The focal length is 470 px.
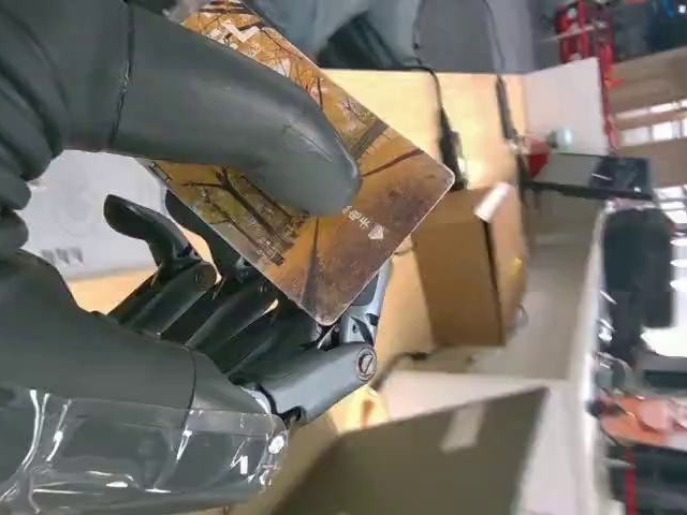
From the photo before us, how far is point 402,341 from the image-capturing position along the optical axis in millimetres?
689

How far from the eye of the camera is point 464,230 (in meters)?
0.69

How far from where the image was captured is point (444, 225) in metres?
0.70

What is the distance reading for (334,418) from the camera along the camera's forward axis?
529 millimetres

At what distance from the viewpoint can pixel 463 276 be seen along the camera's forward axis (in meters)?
0.71

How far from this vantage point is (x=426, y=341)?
76.4cm

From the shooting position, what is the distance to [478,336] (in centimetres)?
73.3

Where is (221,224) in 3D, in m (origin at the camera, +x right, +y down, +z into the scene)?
(-0.032, -0.009, 0.122)

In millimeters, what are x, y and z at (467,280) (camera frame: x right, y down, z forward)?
(190, 36, 711)

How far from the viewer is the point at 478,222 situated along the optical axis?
0.68m
